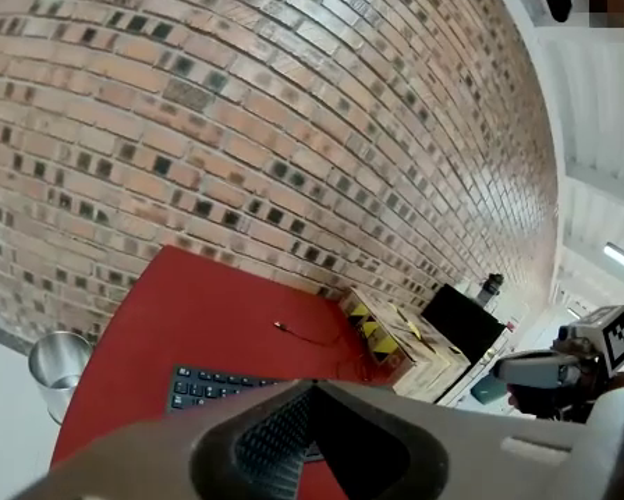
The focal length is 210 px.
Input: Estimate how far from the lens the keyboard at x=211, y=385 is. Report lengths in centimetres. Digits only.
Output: 22
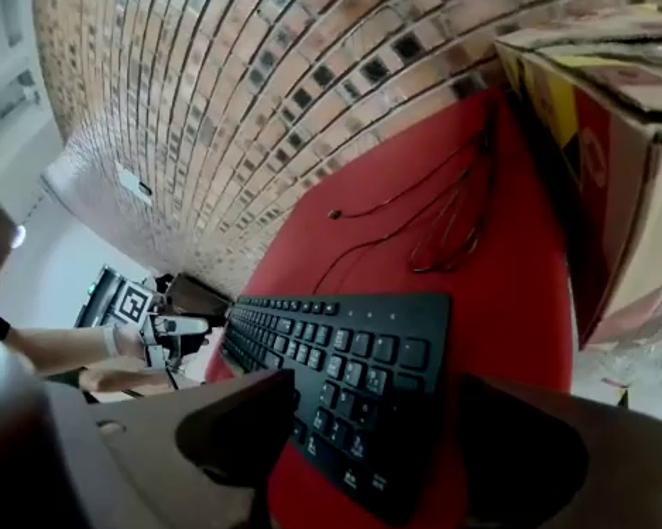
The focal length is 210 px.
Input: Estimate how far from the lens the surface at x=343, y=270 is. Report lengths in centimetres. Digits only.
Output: 25
